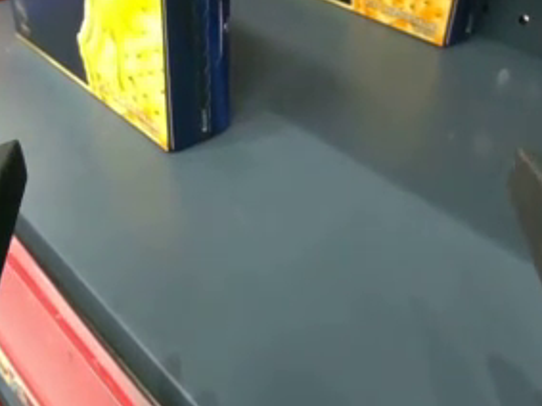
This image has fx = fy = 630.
What is the distance between the surface at (211, 364) and the dark blue boxes at (123, 12), measured point to point, in mm?
=> roughly 201mm
Figure out whether the dark blue boxes at (123, 12) or the surface at (211, 364) is nearer the camera.
=> The surface at (211, 364) is the nearer one.
Please report the distance between the lens and the surface at (372, 67). Use mm.
=> It's 452mm away.
How far is the surface at (43, 307) located from the surface at (529, 177), in mm?
=> That's roughly 243mm.
Could you estimate how far the surface at (43, 307) is from the camera, in mm?
=> Somewhere near 294mm.
The surface at (142, 349) or the surface at (529, 177): which one is nearer the camera?
=> The surface at (529, 177) is in front.
From where this photo was taken, how far away is the surface at (424, 326), in mm?
=> About 286mm.
Looking at this photo, what's the depth of the surface at (330, 125), in mm?
=> The depth is 399mm.
